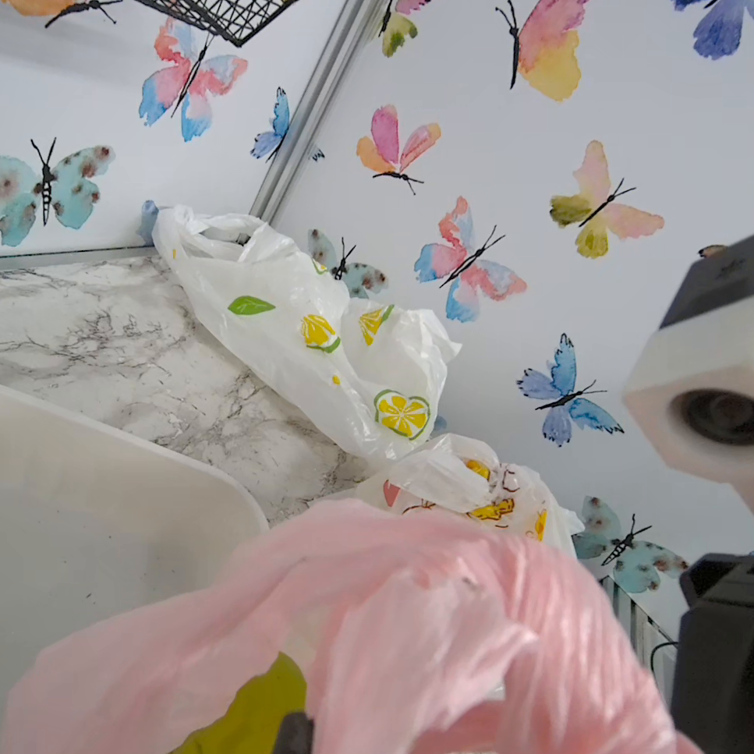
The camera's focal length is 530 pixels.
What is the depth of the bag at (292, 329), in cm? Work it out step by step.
True span ≈ 34.0 cm
Edges: (168, 263), (435, 406)
Span in pixels = √((435 − 168)² + (406 − 263)²) = 303 px
Depth = focal length × true span ÷ span in pixels = 530 × 34.0 ÷ 303 = 59.5 cm
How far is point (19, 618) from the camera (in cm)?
31.9
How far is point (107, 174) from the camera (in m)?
0.574
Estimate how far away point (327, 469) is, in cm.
57.3
